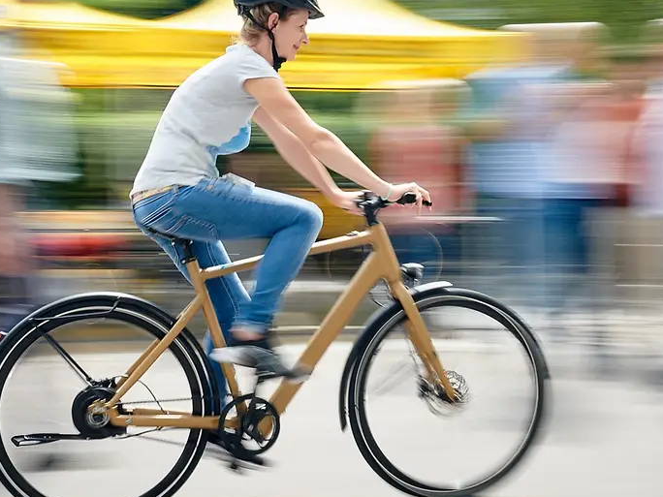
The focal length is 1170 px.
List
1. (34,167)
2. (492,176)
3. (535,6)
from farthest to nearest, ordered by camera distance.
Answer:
(535,6) → (492,176) → (34,167)

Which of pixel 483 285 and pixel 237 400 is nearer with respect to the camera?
pixel 237 400

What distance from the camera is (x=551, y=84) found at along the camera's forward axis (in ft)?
20.8

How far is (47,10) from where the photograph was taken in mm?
8112

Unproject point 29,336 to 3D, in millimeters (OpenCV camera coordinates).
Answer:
(-931, 272, 3584)

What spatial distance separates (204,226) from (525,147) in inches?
124

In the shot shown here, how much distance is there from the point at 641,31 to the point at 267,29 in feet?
33.5

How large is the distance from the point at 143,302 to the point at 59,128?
2278 mm

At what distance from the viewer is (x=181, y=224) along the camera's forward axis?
3576 millimetres

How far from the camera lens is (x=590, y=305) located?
642 cm

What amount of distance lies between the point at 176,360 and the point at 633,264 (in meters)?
3.36

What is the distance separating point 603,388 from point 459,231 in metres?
2.86

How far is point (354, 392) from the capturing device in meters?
3.77

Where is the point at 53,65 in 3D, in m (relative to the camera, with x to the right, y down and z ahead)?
(-1.76, -1.16, 7.33)

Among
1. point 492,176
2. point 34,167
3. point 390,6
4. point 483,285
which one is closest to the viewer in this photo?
point 34,167

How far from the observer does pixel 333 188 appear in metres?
3.69

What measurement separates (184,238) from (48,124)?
2.08m

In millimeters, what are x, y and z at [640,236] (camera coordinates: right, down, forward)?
(1595, -60, 6089)

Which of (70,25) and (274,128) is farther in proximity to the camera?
(70,25)

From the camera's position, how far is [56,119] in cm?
560

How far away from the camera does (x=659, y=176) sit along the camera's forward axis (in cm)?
580

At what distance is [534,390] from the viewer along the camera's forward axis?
154 inches

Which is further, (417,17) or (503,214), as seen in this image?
(417,17)
